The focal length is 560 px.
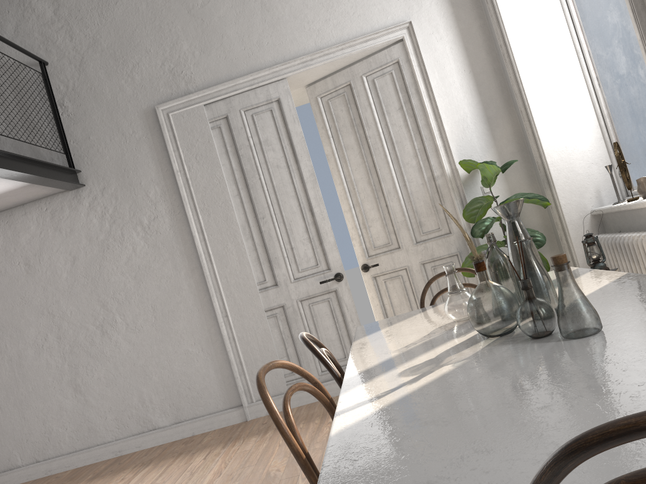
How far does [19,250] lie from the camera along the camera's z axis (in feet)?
17.0

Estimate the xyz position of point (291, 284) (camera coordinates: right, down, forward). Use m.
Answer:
(-0.28, 0.34, 4.96)

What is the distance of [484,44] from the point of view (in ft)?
15.7

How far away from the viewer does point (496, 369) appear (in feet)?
4.43

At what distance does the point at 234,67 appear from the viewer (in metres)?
4.99

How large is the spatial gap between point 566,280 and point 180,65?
14.5 ft

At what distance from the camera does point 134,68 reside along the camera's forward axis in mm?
5082

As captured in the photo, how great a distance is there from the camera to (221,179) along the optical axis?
5007mm

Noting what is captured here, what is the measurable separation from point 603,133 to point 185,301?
3.74 m

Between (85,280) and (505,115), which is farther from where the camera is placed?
(85,280)

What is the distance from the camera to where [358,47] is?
4.88 m

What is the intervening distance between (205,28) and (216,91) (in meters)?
0.58

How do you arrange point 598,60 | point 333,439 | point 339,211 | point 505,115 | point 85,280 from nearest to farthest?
point 333,439 → point 598,60 → point 505,115 → point 85,280 → point 339,211

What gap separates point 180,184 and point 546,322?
13.3 ft

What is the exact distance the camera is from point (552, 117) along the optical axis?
4379 mm

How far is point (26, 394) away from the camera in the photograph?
5182 mm

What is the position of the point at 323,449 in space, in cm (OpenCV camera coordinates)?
(0, 130, 359)

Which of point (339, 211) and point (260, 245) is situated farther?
point (339, 211)

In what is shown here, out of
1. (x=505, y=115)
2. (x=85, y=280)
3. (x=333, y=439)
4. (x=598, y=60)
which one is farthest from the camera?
(x=85, y=280)

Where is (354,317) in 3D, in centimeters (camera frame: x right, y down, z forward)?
(28, 62, 491)

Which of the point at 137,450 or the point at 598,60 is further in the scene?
the point at 137,450

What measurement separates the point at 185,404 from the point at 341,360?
1462mm

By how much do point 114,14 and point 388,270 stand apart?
11.3ft
